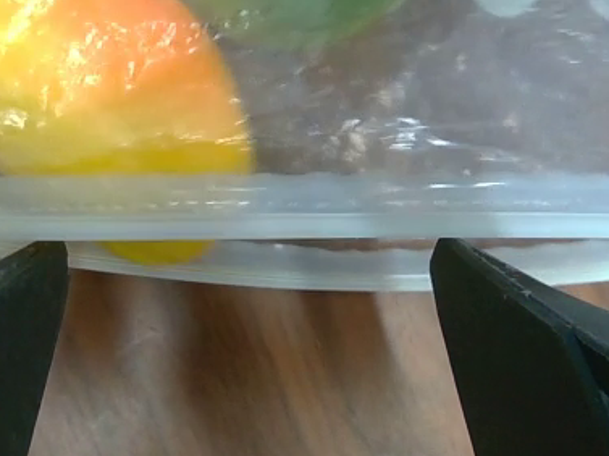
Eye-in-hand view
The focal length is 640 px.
Is the bag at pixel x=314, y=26 within a radius of 40 mm around the gripper fingertips? Reply YES or NO.
NO

